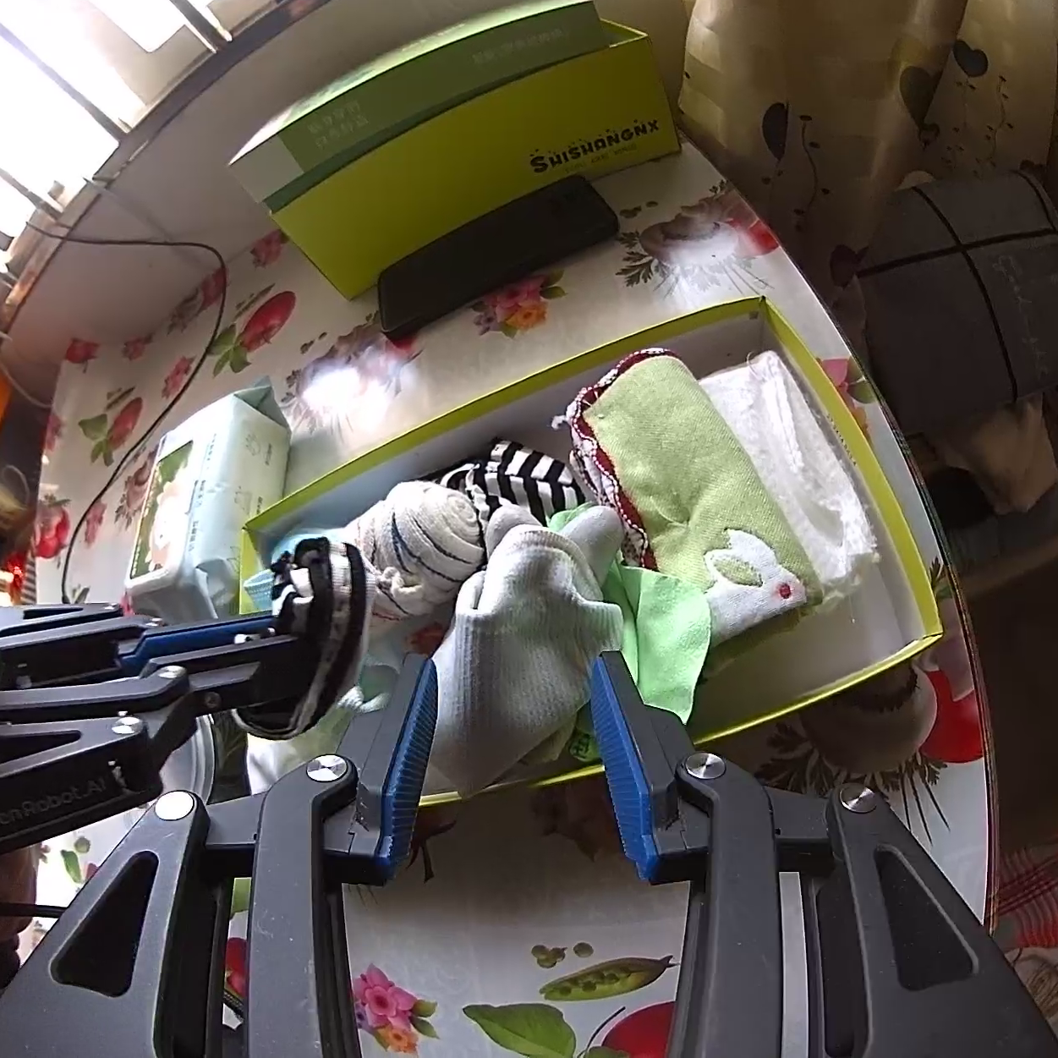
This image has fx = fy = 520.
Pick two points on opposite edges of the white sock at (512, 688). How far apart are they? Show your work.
Actual size ≈ 9.6 cm
Edge pixels: (472, 792), (579, 516)
Size in pixels = √((579 - 472)² + (792 - 516)²) = 296 px
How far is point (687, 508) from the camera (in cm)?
16.5
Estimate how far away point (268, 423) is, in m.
0.291
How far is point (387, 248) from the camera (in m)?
0.320
